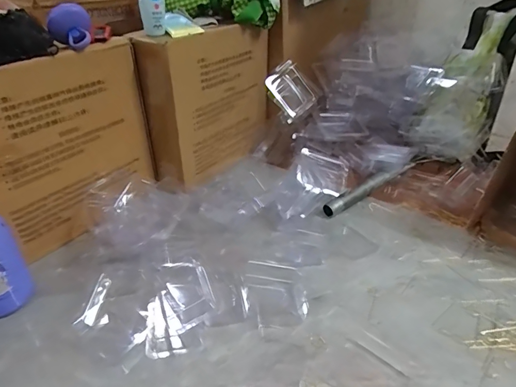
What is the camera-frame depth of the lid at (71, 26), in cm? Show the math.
Edges: (74, 3), (74, 50)
Actual size across the line of sight: about 6.7 cm
Size in the image = 50 - 3 = 47 px
Focal length: about 390 px
Distance = focal length * actual size / size in the image = 390 * 6.7 / 47 = 55.6 cm
